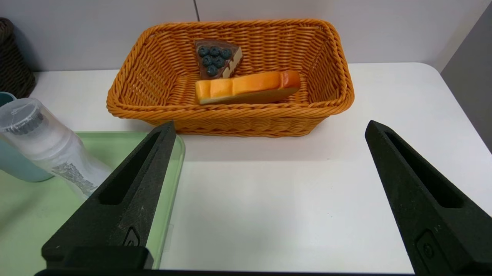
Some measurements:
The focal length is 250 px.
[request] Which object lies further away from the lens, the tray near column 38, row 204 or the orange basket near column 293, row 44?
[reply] The orange basket.
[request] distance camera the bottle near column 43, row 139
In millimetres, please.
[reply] 209mm.
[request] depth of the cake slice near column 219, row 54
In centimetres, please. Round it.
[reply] 36cm.
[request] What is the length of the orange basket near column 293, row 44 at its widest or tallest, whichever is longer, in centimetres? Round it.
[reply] 30cm.
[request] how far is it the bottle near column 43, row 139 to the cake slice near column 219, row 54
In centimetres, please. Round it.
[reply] 24cm.
